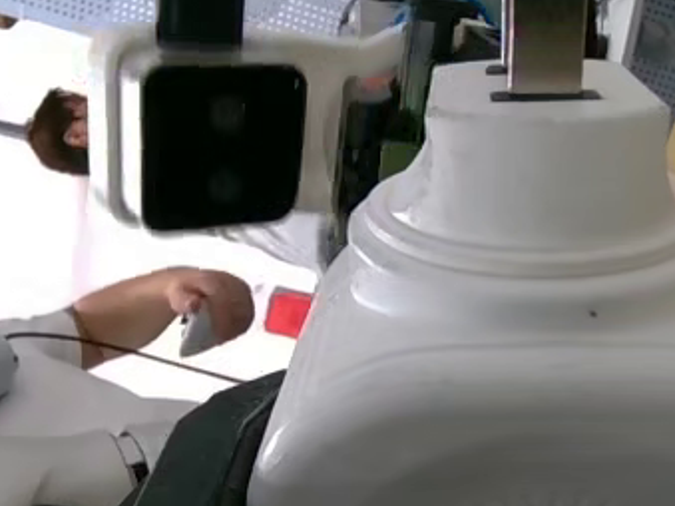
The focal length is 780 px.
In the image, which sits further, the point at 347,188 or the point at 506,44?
the point at 347,188

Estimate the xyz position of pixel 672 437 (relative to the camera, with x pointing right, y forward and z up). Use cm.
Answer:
(2.8, 6.1, -1.5)

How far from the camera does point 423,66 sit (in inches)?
8.18

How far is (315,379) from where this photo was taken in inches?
2.75

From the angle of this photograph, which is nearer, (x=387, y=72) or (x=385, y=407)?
(x=385, y=407)

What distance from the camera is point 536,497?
0.213ft

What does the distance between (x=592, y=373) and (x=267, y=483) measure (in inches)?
1.16

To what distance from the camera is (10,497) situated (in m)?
0.31

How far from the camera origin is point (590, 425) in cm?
6.1

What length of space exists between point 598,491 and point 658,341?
14 mm

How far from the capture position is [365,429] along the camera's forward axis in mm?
64

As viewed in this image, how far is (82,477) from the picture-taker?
0.33 meters

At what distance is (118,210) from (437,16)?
3.76 inches

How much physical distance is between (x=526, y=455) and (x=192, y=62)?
0.15 metres

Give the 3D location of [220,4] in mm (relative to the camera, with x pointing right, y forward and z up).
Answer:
(-27, 192, 57)

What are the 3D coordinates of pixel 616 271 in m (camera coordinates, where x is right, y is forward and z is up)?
(0.024, 0.066, -0.002)

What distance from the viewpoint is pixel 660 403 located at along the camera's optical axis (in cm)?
6.0

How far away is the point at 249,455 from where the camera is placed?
7.8 centimetres

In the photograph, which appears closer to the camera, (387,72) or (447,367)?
(447,367)
